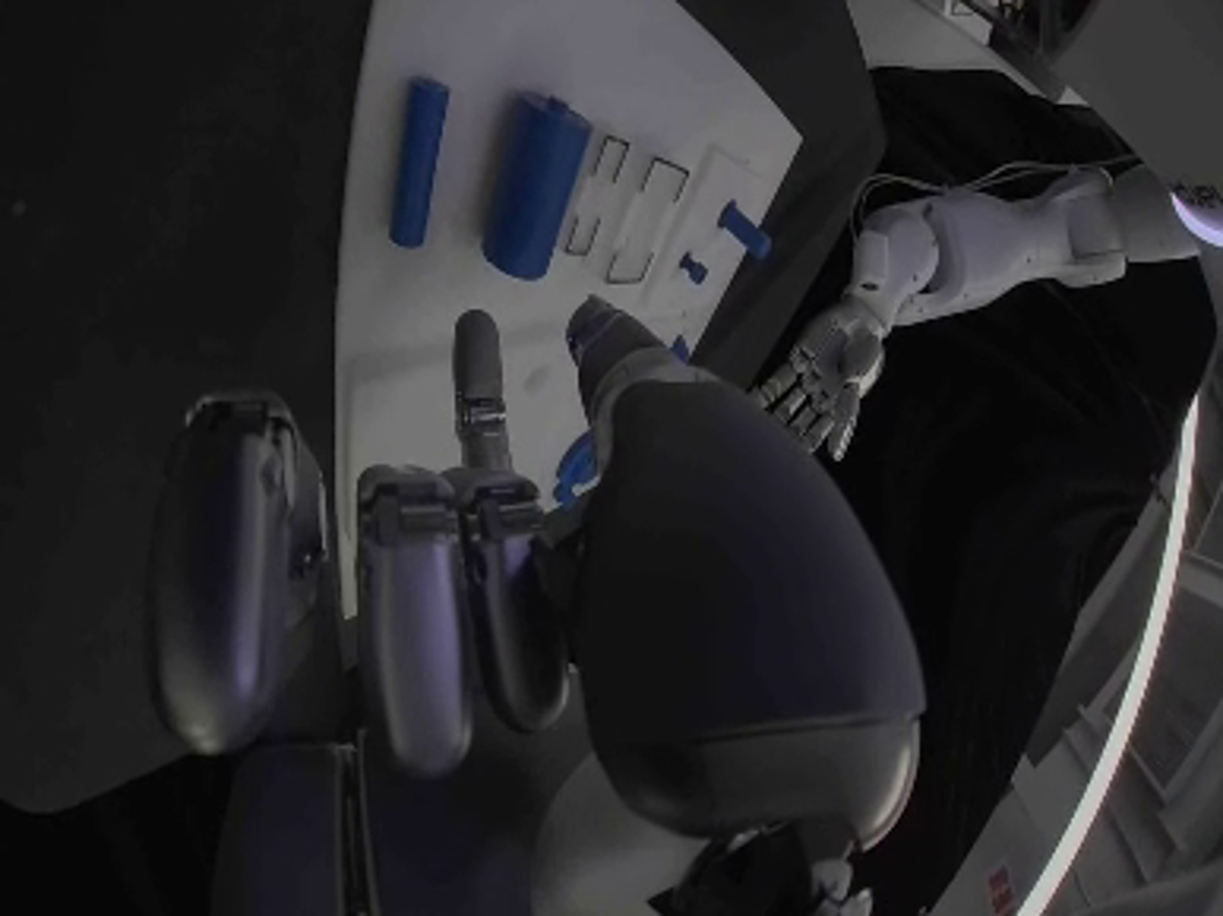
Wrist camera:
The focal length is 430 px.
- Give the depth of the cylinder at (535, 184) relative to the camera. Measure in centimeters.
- Roughly 16.1 cm.
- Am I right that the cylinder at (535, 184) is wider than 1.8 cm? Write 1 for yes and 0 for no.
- 1
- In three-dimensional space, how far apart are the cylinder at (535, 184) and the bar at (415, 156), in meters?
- Roughly 0.049 m.
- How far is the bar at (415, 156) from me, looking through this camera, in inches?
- Roughly 5.3 in.
